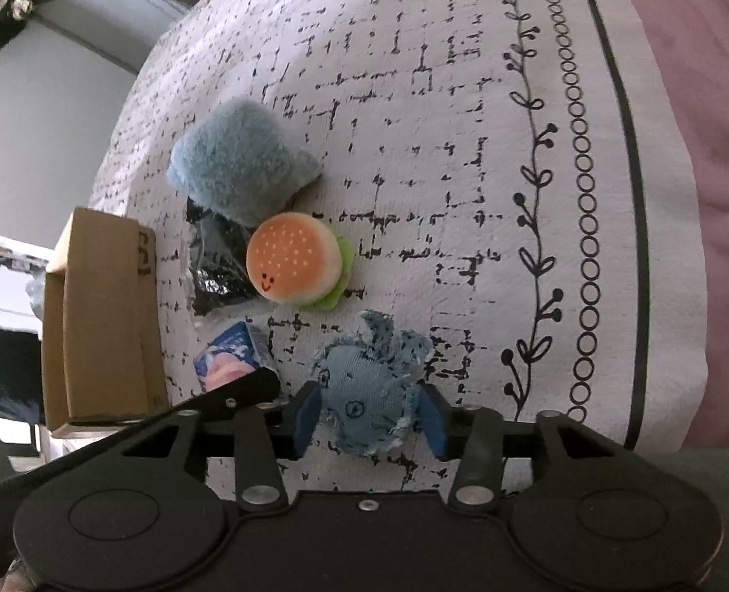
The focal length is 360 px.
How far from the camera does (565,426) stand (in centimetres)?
7.5

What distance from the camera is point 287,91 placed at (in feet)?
0.82

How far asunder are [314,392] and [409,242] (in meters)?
0.10

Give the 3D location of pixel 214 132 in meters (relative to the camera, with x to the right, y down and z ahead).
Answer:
(-0.078, -0.086, 0.165)

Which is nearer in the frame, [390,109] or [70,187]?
[390,109]

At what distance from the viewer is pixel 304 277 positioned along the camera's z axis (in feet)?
0.58

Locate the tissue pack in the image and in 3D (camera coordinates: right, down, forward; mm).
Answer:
(232, 357), at (-75, 34, 195)

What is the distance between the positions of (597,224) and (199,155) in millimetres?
201

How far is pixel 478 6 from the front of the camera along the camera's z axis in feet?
0.60

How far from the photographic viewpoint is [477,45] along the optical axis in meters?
0.18

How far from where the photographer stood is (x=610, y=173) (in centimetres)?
14.1

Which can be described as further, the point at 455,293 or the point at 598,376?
the point at 455,293

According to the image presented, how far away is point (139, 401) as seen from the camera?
250mm

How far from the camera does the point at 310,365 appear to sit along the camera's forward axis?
0.20m

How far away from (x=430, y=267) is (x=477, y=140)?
0.07 metres

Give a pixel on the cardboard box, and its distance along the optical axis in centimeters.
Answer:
[100,318], 24.7 centimeters

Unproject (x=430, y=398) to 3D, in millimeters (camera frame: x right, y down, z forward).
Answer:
(21, 32, 111)

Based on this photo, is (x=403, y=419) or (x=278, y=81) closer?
(x=403, y=419)

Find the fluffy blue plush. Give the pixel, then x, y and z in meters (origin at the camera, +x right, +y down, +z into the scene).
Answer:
(242, 162), at (-0.062, -0.068, 0.169)

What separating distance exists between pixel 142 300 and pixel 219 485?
0.601ft

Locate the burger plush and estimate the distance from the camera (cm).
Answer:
[293, 264], 17.8 cm

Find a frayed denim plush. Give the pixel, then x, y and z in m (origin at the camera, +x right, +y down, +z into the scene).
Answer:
(371,396), at (0.002, 0.037, 0.130)
